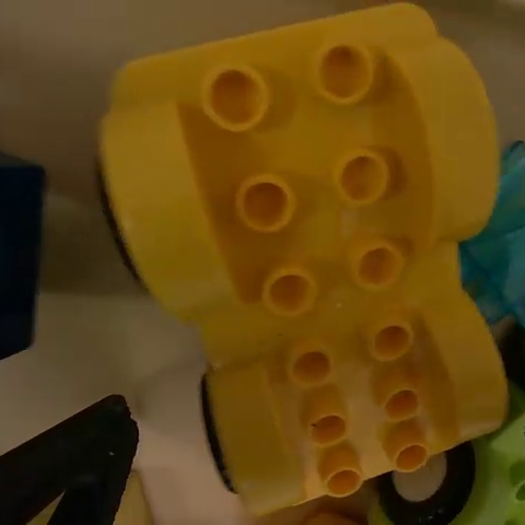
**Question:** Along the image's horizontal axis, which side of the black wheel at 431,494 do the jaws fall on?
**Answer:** left

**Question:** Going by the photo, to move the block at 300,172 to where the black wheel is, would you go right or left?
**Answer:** right

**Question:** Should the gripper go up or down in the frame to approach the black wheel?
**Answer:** down

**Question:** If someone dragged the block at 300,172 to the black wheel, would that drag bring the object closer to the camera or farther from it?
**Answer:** farther

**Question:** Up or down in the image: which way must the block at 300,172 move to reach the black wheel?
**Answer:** down

